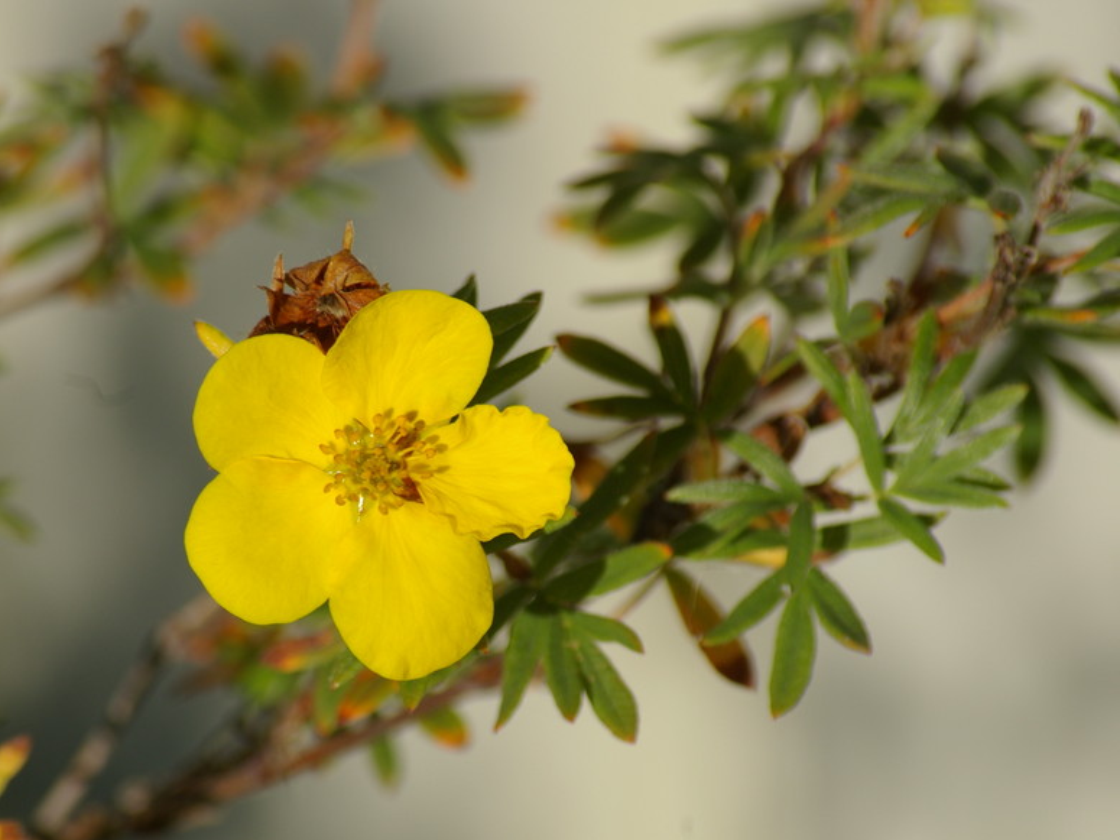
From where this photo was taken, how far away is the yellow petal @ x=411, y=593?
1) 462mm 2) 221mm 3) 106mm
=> 3
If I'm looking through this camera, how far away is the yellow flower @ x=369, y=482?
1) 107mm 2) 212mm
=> 1
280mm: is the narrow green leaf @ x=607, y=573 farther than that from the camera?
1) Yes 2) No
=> 2
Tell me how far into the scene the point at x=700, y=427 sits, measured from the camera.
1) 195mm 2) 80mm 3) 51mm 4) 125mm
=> 4
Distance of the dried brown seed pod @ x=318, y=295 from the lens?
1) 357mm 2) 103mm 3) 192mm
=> 2
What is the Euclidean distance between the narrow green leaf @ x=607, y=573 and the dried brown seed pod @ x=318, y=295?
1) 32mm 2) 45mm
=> 1
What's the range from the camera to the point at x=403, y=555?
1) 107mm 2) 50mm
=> 1
